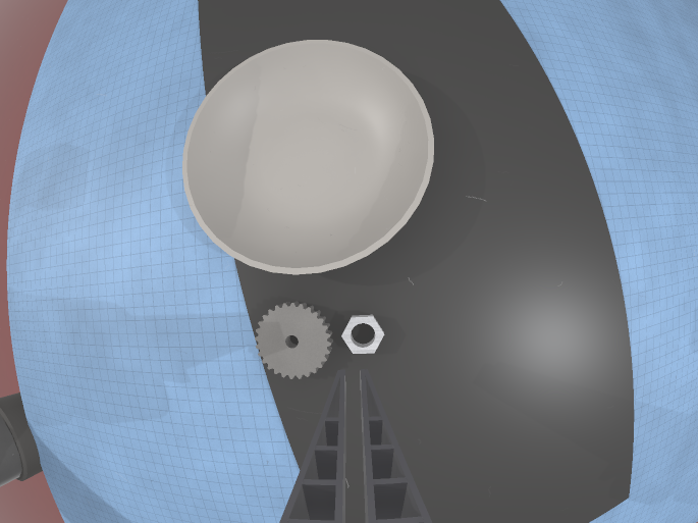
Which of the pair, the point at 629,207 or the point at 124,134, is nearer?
the point at 629,207

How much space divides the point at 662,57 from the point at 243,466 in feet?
1.658

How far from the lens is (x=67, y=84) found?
210mm

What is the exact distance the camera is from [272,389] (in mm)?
180

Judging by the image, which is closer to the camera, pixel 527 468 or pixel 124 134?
pixel 527 468

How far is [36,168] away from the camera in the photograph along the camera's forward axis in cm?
20.6

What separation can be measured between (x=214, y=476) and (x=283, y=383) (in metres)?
0.093

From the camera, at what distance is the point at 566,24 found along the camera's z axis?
187mm

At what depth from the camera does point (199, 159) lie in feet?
0.551

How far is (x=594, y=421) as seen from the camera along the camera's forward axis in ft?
0.547

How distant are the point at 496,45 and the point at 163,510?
425 millimetres

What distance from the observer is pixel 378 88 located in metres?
0.170

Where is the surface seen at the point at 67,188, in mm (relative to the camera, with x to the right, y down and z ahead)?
(-230, -59, 201)

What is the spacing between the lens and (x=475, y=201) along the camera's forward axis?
0.592 feet

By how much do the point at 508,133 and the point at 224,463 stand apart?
0.279 metres

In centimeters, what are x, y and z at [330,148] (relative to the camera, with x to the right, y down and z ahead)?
(-1.0, -6.4, 18.3)
